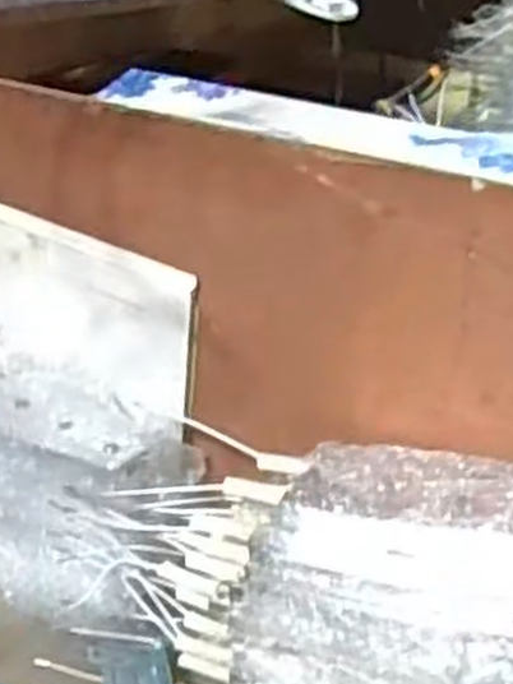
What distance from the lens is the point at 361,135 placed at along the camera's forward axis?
478 millimetres

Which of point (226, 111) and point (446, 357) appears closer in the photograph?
point (446, 357)

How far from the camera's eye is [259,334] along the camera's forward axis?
0.505 m

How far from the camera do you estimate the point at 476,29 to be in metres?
1.386

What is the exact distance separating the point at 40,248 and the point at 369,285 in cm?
20.5

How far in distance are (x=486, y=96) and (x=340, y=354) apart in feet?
3.288

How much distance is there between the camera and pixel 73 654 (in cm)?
52.6

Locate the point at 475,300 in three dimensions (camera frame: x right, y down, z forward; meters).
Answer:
(0.094, -0.018, 0.433)

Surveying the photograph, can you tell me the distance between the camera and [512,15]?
1330 millimetres

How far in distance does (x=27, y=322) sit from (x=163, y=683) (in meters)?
0.221

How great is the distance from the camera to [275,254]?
1.580 ft

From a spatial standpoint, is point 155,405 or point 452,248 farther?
point 155,405

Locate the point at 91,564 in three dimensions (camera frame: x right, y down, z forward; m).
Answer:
(-0.086, 0.116, 0.517)

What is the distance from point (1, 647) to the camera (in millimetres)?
541

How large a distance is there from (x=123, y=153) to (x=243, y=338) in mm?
112

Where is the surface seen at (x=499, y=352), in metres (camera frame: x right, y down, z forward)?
(0.105, 0.005, 0.437)

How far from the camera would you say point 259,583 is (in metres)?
0.438

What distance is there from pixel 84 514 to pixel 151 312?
0.112 metres

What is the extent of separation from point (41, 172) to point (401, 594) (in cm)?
29.5

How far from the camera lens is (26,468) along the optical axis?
516 mm
